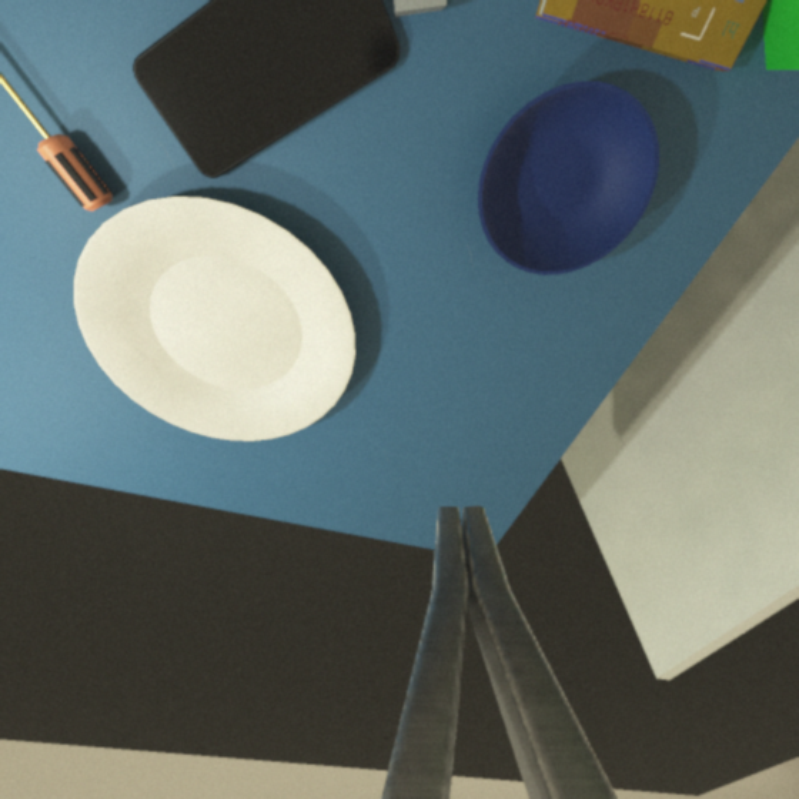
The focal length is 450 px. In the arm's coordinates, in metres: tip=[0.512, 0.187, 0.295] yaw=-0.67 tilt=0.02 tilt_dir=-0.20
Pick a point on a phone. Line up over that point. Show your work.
Phone: at (261, 72)
Going straight down, the gripper lands at: (409, 190)
Gap right in the image ~ -0.095 m
Gap up in the image ~ 0.074 m
Image right, in the arm's axes = (cos(yaw), sin(yaw)) = (cos(-0.67), sin(-0.67)) = (0.784, -0.621)
Image up, in the arm's axes = (-sin(yaw), cos(yaw)) = (0.621, 0.784)
Move = gap right * image right + gap up * image up = -0.095 * (0.784, -0.621) + 0.074 * (0.621, 0.784) = (-0.029, 0.117) m
Target = tip + move = (0.512, 0.187) + (-0.029, 0.117) = (0.483, 0.304) m
Distance to move = sqrt((-0.029)**2 + 0.117**2) = 0.121 m
Already lined up (within 0.02 m)? 0.121 >= 0.02, so no
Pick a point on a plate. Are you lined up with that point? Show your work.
Plate: at (214, 318)
Going straight down, the gripper lands at: (409, 190)
Gap right in the image ~ -0.172 m
Gap up in the image ~ -0.100 m
Image right, in the arm's axes = (cos(yaw), sin(yaw)) = (cos(-0.67), sin(-0.67)) = (0.784, -0.621)
Image up, in the arm's axes = (-sin(yaw), cos(yaw)) = (0.621, 0.784)
Move = gap right * image right + gap up * image up = -0.172 * (0.784, -0.621) + (-0.100) * (0.621, 0.784) = (-0.197, 0.028) m
Target = tip + move = (0.512, 0.187) + (-0.197, 0.028) = (0.315, 0.215) m
Distance to move = sqrt((-0.197)**2 + 0.028**2) = 0.199 m
Lined up (within 0.02 m)? 0.199 >= 0.02, so no
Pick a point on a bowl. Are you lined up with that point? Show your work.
Bowl: at (568, 177)
Going straight down, the gripper lands at: (409, 190)
Gap right in the image ~ 0.117 m
Gap up in the image ~ 0.006 m
Image right, in the arm's axes = (cos(yaw), sin(yaw)) = (cos(-0.67), sin(-0.67)) = (0.784, -0.621)
Image up, in the arm's axes = (-sin(yaw), cos(yaw)) = (0.621, 0.784)
Move = gap right * image right + gap up * image up = 0.117 * (0.784, -0.621) + 0.006 * (0.621, 0.784) = (0.095, -0.068) m
Target = tip + move = (0.512, 0.187) + (0.095, -0.068) = (0.607, 0.119) m
Distance to move = sqrt(0.095**2 + (-0.068)**2) = 0.117 m
Lined up (within 0.02 m)? 0.117 >= 0.02, so no
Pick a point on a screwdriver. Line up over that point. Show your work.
Screwdriver: at (67, 161)
Going straight down, the gripper lands at: (409, 190)
Gap right in the image ~ -0.233 m
Gap up in the image ~ 0.028 m
Image right, in the arm's axes = (cos(yaw), sin(yaw)) = (cos(-0.67), sin(-0.67)) = (0.784, -0.621)
Image up, in the arm's axes = (-sin(yaw), cos(yaw)) = (0.621, 0.784)
Move = gap right * image right + gap up * image up = -0.233 * (0.784, -0.621) + 0.028 * (0.621, 0.784) = (-0.165, 0.167) m
Target = tip + move = (0.512, 0.187) + (-0.165, 0.167) = (0.347, 0.354) m
Distance to move = sqrt((-0.165)**2 + 0.167**2) = 0.235 m
Already lined up (within 0.02 m)? 0.235 >= 0.02, so no
